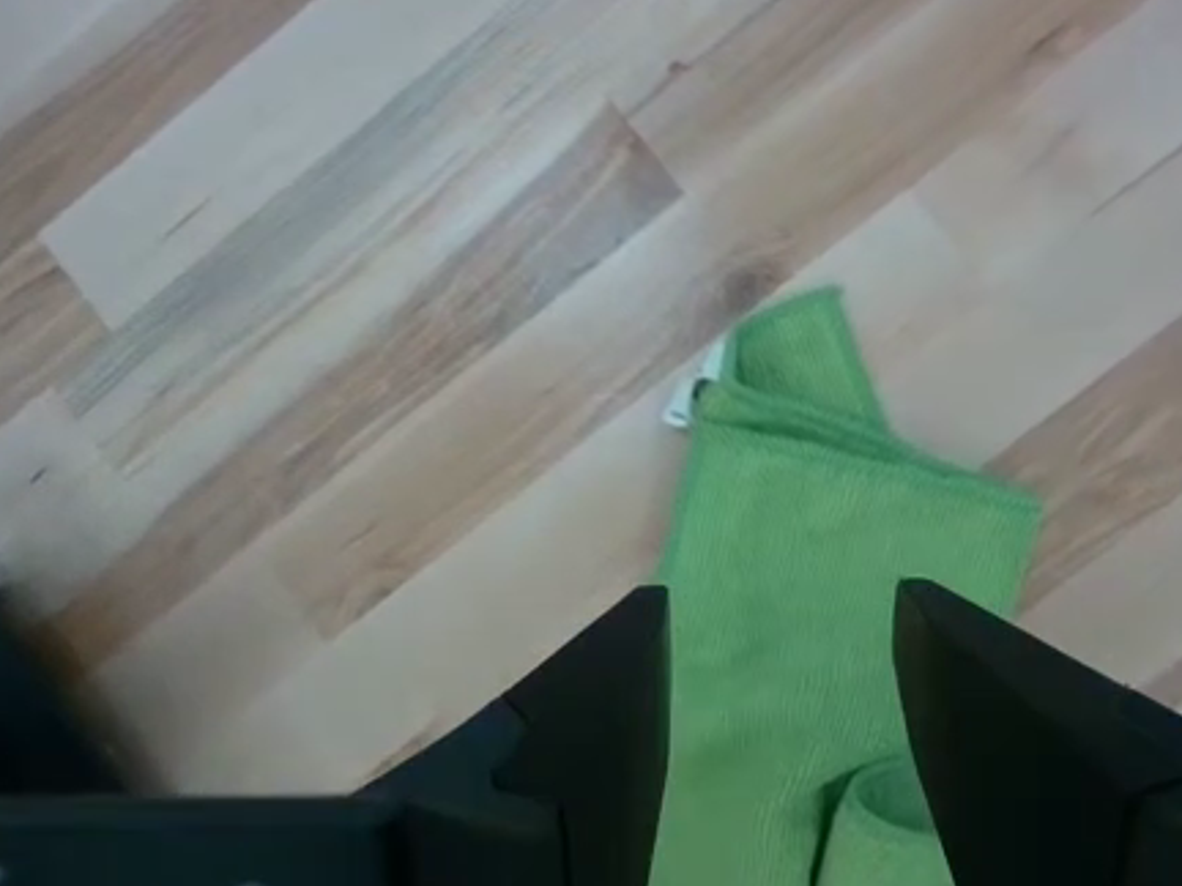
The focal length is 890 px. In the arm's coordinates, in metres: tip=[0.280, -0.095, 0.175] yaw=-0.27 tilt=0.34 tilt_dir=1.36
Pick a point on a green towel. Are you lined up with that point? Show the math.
Green towel: at (800, 868)
Going straight down, the gripper lands at: (740, 523)
Offset right in the picture ≈ 0.018 m
Offset up in the picture ≈ -0.102 m
Picture right, in the arm's axes = (cos(yaw), sin(yaw)) = (cos(-0.27), sin(-0.27)) = (0.964, -0.267)
Picture up, in the arm's axes = (-sin(yaw), cos(yaw)) = (0.267, 0.964)
Move = offset right × picture right + offset up × picture up = 0.018 × (0.964, -0.267) + (-0.102) × (0.267, 0.964) = (-0.010, -0.103) m
Goal = tip + move = (0.280, -0.095) + (-0.010, -0.103) = (0.270, -0.198) m
Distance to move = √((-0.010)² + (-0.103)²) = 0.103 m
Lined up (within 0.02 m)? 0.103 ≥ 0.02, so no
